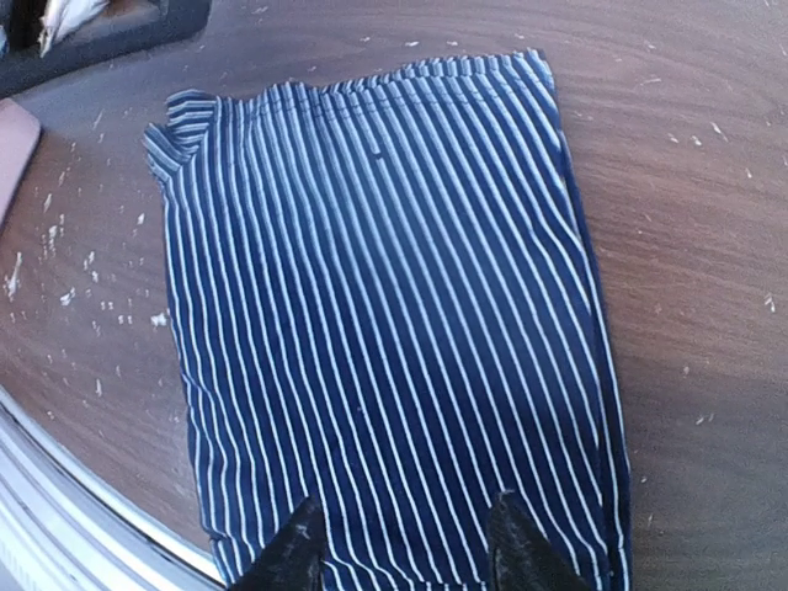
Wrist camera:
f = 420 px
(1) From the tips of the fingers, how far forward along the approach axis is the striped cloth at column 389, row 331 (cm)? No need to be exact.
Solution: 8 cm.
